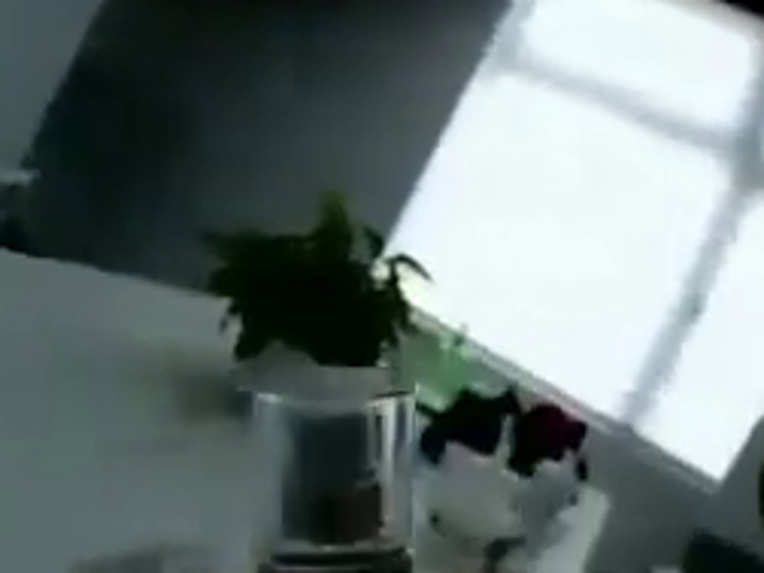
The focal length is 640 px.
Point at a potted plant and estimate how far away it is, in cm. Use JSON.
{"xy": [316, 295], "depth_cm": 105.6}
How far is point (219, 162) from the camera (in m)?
3.010
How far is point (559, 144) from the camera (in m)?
2.340
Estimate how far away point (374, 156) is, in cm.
268.6
